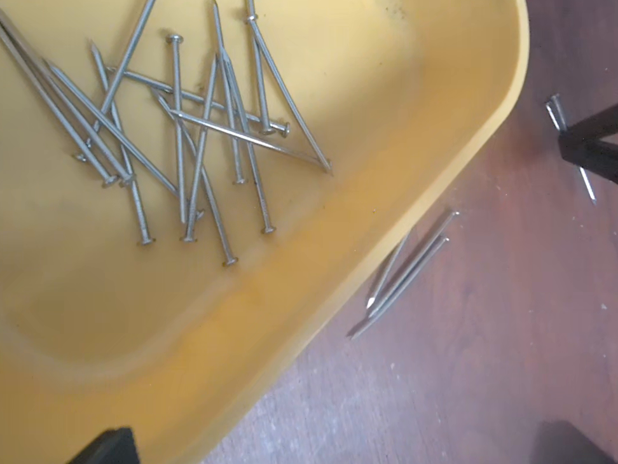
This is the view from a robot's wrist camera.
how far the storage box at x=465, y=1 from gripper fingers
(in meters) Format: JSON
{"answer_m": 0.178}

Tell me the sideways offset of the nails at x=178, y=113 relative to the end effector. (in meters) Format: JSON Use signs: + is right.
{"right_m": -0.065}

What is the up/down distance the TCP must travel in the tool frame to align with the nails at x=178, y=113? (in meters) Format: JSON Positive means down.
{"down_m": -0.038}

What is the projected distance from the fingertips to the nails at x=178, y=113 along the approach direction? (in meters) Format: JSON
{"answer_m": 0.105}

